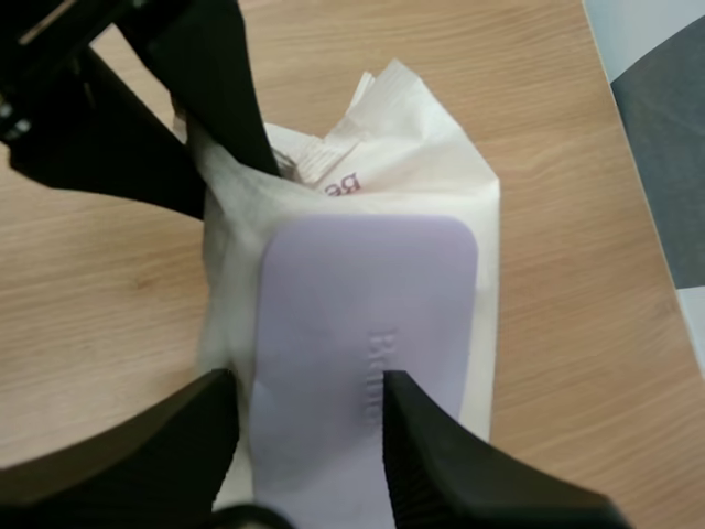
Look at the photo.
Question: camera to point x=647, y=18 distance pls
Answer: 274mm

Question: camera to point x=321, y=455 distance pls
Answer: 117mm

Question: camera to point x=567, y=142 distance pls
Answer: 283mm

Question: camera to point x=79, y=484 distance pls
Answer: 62mm

Question: camera to point x=195, y=273 distance pls
Answer: 188mm

Question: camera to point x=581, y=336 distance pls
Answer: 272mm

